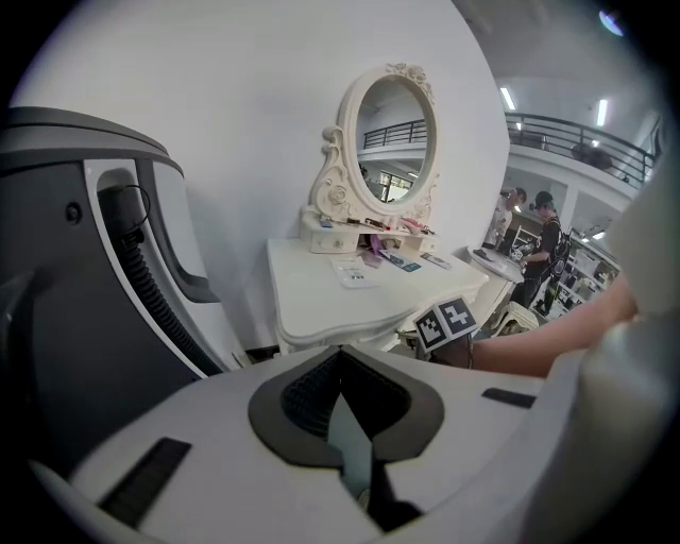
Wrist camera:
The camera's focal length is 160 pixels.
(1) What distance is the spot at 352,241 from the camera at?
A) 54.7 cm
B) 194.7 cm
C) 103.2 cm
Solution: A
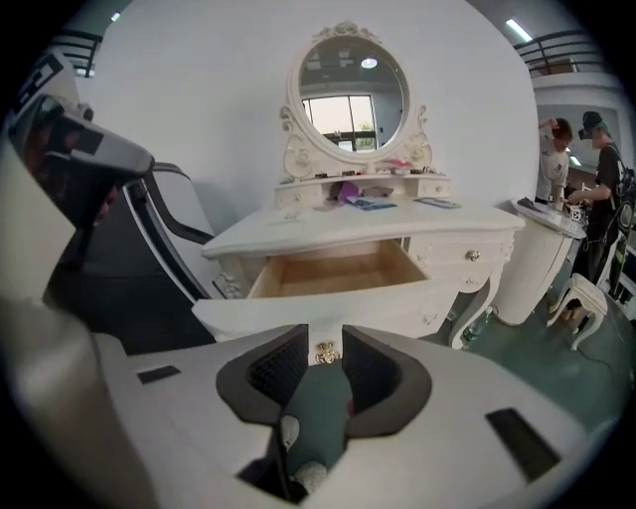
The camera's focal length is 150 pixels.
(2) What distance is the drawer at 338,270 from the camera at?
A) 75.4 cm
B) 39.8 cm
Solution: B
